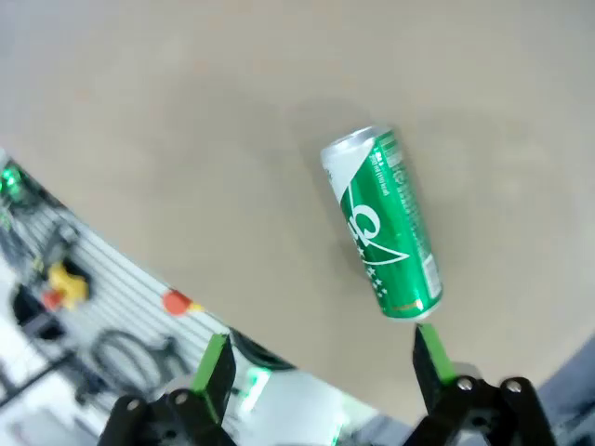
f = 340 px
how wide would u say the green can seen at (363,163) is Answer: Maybe 4.6 cm.
